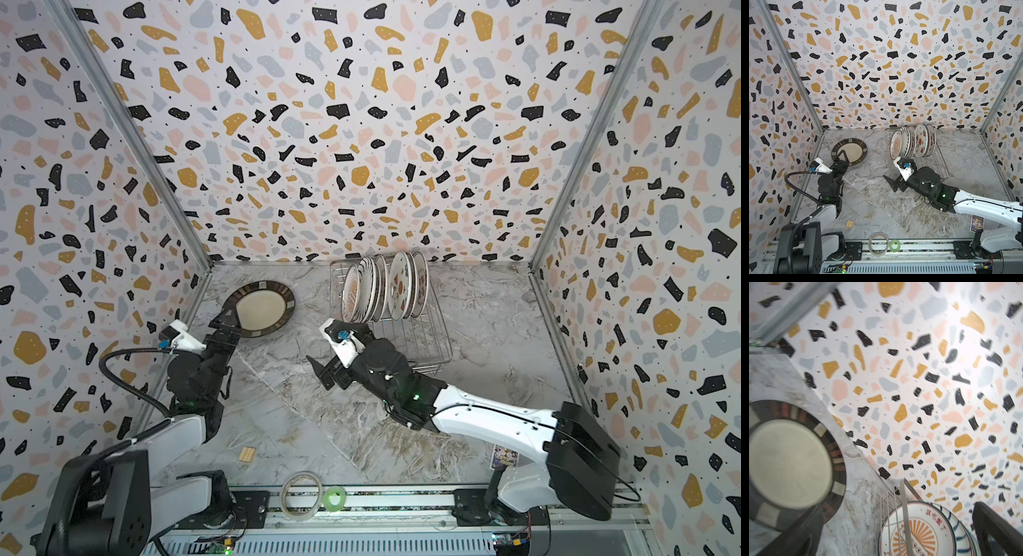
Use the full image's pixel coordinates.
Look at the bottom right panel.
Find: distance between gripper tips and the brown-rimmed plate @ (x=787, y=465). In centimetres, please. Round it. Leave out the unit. 26
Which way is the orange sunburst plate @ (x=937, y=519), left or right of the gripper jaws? right
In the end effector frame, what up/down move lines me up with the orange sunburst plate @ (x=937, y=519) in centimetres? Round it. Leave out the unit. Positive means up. -29
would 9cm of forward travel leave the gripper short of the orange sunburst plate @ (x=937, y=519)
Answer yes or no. Yes.
